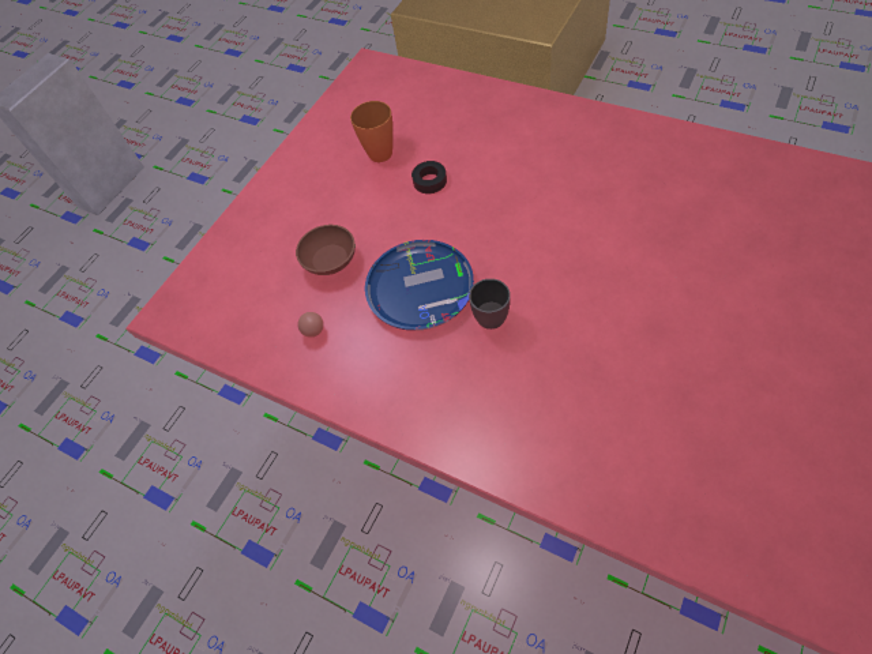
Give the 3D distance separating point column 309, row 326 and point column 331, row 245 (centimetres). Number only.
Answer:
17
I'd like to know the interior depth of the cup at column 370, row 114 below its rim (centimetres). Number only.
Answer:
8
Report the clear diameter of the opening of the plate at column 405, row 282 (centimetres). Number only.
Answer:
16
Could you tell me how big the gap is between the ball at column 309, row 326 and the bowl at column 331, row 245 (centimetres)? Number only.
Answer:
7
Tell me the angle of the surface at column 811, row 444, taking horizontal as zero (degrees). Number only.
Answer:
0
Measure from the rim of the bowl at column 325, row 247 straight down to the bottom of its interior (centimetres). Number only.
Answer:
3
